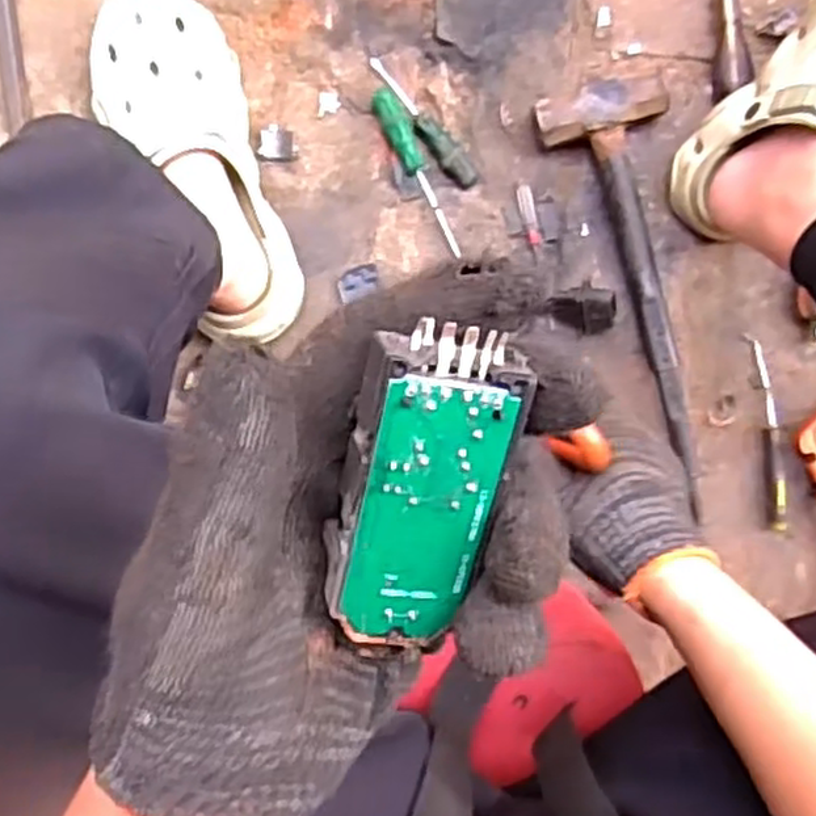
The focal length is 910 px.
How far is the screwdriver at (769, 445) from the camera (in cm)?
74.5
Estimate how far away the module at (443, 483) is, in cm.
20.8
